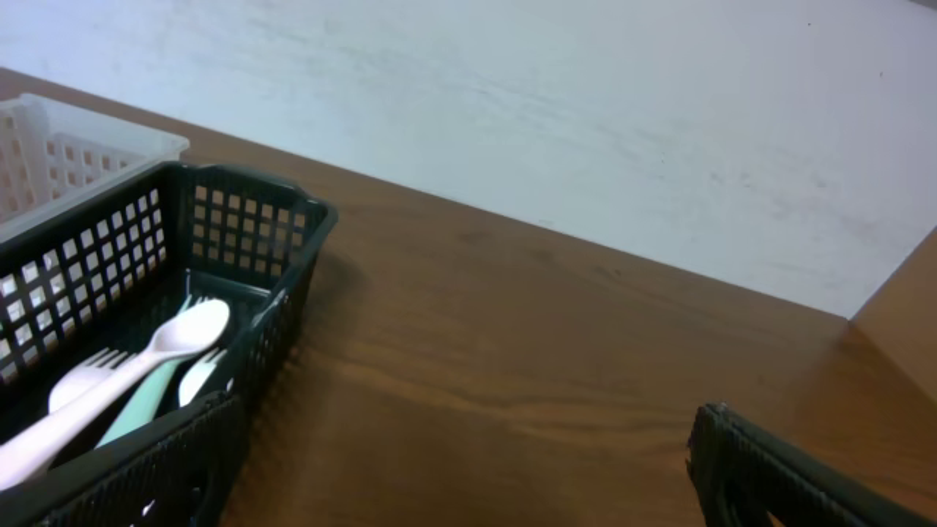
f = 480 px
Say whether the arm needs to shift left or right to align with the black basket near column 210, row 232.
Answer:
left
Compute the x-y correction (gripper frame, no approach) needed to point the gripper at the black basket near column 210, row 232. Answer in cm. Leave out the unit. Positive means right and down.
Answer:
(-18.6, 5.2)
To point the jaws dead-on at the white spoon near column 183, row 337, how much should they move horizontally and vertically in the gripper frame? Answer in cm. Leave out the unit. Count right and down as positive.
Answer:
(-17.0, 8.8)
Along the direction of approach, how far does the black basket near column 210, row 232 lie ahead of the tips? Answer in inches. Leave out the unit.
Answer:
9.8
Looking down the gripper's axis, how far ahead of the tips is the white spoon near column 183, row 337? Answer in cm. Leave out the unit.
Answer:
16.6
